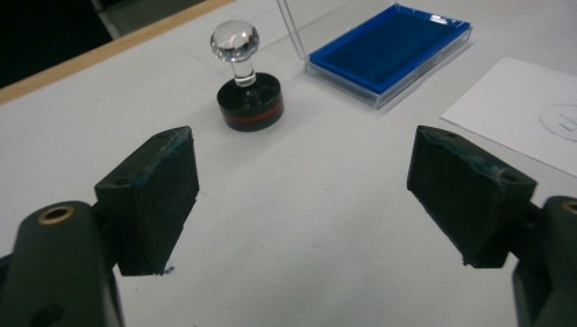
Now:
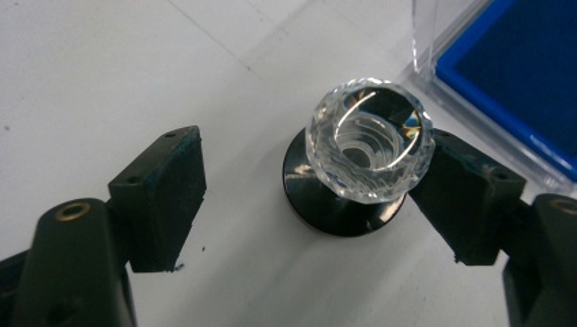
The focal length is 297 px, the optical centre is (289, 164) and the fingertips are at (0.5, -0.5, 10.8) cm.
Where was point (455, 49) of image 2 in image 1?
[324, 52]
